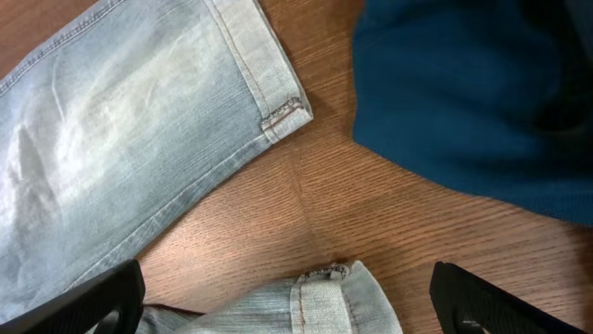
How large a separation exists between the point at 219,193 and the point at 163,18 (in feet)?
0.53

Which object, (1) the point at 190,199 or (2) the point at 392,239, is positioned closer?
(2) the point at 392,239

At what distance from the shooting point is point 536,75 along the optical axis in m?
0.18

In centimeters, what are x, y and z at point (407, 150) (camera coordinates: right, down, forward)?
(7.2, -1.0, 19.2)

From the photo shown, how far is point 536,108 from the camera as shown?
6.93 inches

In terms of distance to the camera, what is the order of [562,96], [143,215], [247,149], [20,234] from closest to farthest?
[562,96], [247,149], [143,215], [20,234]

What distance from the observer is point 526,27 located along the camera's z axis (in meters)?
0.18

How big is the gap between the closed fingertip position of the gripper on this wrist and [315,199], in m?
0.12

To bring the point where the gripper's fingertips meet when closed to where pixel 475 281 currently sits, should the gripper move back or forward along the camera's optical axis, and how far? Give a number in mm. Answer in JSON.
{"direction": "back", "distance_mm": 19}

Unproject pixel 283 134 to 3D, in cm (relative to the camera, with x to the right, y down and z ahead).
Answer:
(-0.8, -2.3, 22.2)

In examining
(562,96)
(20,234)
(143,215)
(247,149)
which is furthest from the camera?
(20,234)

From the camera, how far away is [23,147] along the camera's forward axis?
296 millimetres

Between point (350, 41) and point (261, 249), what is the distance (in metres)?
0.17

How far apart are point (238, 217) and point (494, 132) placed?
180 millimetres

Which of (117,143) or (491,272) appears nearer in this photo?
(491,272)

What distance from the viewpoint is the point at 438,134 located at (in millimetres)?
185

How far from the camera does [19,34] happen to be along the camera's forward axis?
307mm

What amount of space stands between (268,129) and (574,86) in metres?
0.19

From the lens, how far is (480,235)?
7.28 inches

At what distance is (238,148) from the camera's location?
0.765ft

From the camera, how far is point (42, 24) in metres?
0.30

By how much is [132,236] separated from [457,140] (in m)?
0.26

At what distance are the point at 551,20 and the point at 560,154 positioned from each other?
8.2 centimetres

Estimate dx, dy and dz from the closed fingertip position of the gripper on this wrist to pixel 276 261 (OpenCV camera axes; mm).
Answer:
(-12, 34, 124)

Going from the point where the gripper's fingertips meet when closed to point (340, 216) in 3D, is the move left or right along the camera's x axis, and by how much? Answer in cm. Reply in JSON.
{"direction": "right", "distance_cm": 3.3}

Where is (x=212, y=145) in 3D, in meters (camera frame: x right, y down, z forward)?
(-0.065, -0.016, 0.239)

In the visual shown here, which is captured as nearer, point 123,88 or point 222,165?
point 222,165
